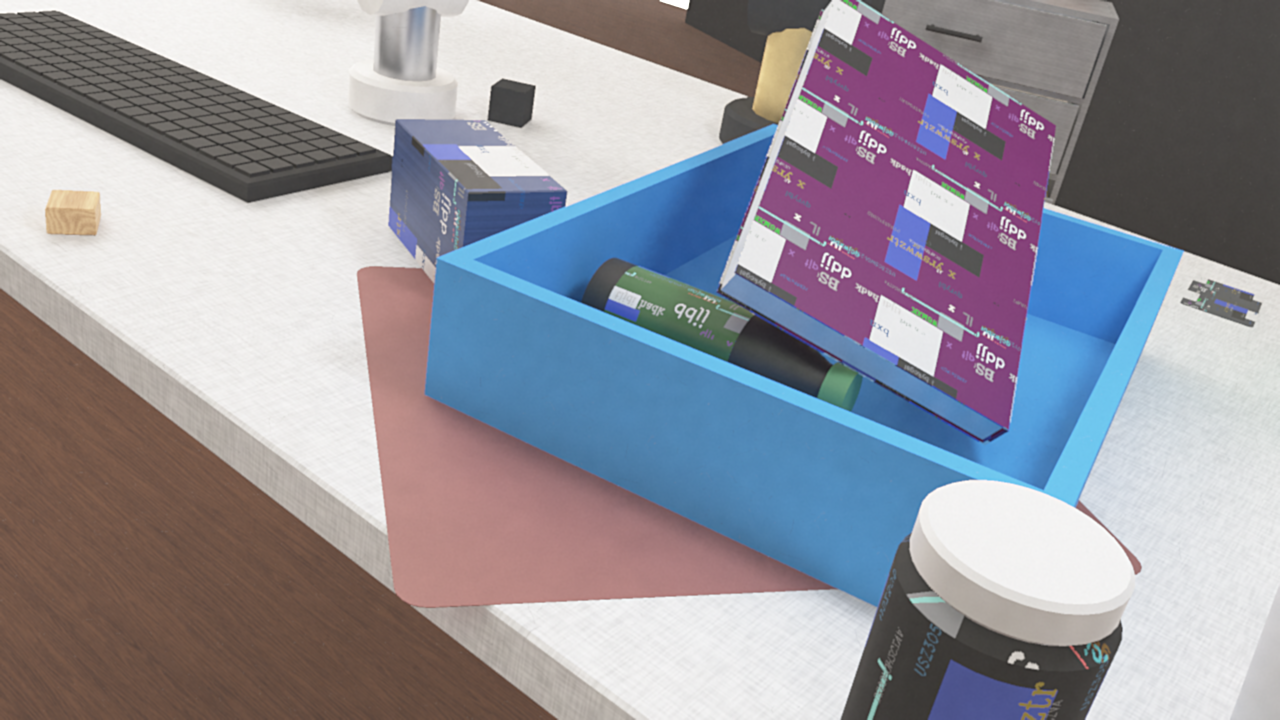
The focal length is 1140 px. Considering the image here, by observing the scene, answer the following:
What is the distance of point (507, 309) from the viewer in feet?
1.731

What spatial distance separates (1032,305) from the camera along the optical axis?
797 mm

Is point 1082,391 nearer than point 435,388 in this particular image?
No

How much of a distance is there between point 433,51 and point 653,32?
14.891 ft

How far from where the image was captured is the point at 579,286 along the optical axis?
0.652 metres

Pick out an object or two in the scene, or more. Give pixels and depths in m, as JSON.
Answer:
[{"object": "box", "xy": [461, 187], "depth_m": 0.635}]

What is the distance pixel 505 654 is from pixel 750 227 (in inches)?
9.86

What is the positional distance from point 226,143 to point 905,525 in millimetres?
566

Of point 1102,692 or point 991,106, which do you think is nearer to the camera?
point 1102,692

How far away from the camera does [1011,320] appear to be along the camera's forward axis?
0.615 m

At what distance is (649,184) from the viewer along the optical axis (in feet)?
2.253

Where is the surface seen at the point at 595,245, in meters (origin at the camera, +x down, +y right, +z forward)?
(-0.065, -0.025, 0.650)

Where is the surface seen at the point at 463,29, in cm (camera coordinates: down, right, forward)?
(-37.8, -20.2, 130.4)

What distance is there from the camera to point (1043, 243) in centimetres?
77.9

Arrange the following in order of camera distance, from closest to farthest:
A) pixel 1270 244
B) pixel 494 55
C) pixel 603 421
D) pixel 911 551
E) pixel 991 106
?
pixel 911 551, pixel 603 421, pixel 991 106, pixel 494 55, pixel 1270 244

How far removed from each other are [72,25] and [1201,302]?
3.186 ft

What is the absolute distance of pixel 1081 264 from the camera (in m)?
0.771

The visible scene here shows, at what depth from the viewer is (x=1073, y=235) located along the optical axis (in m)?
0.768
